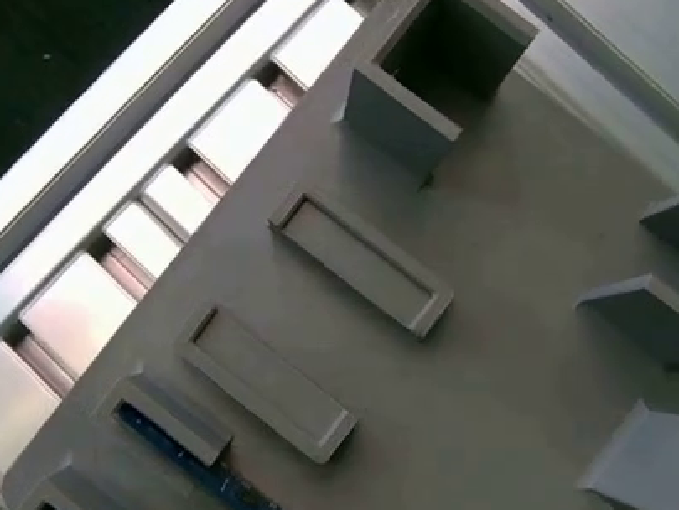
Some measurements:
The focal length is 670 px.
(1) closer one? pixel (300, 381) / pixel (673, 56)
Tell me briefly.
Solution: pixel (300, 381)
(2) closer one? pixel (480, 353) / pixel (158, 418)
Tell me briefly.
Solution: pixel (158, 418)
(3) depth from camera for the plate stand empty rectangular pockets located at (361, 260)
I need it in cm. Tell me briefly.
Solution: It's 19.9cm away.
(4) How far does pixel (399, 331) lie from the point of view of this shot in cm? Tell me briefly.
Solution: The depth is 20.7cm.
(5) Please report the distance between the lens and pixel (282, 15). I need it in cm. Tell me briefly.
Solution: 22.7cm from the camera.
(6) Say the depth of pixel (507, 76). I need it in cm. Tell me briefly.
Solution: Maybe 22.2cm.
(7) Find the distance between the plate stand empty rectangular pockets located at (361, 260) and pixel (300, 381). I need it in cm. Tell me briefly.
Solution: The distance is about 4.0cm.
